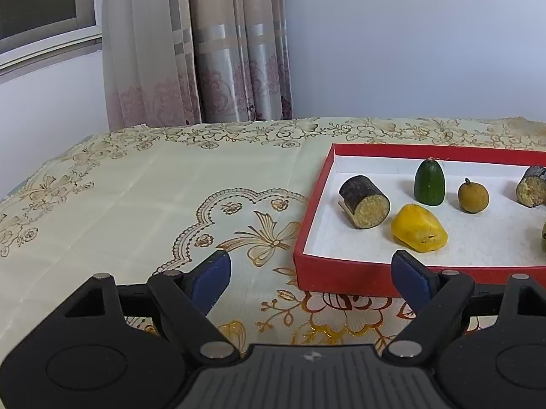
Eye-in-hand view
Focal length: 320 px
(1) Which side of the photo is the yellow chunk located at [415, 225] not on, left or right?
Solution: left
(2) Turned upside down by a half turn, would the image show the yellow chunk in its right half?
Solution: no
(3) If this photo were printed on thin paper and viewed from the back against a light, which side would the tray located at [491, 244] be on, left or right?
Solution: left
